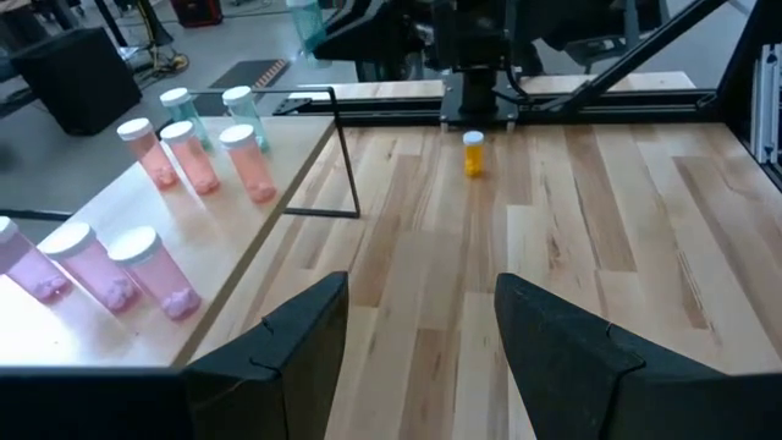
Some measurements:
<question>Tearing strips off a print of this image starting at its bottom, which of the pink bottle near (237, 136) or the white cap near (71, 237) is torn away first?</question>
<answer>the white cap</answer>
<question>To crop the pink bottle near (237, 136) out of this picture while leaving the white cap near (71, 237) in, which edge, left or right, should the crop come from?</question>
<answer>right</answer>
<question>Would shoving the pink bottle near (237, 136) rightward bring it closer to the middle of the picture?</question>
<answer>yes</answer>
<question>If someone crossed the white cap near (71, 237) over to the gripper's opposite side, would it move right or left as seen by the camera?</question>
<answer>right</answer>
